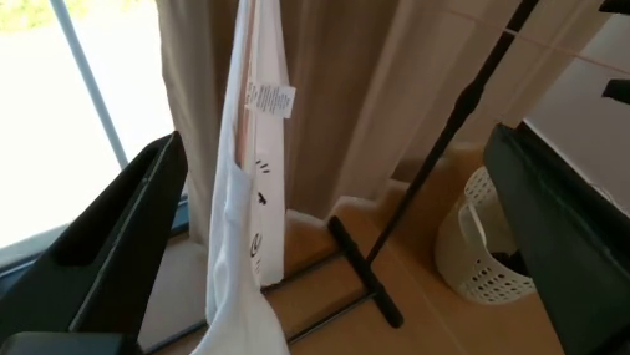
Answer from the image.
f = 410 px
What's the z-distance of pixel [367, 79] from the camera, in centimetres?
86
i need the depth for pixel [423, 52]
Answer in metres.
0.91
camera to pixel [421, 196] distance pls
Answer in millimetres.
1568
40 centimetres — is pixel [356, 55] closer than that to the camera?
no
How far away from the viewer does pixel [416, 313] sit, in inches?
51
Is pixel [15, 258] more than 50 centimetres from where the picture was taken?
yes
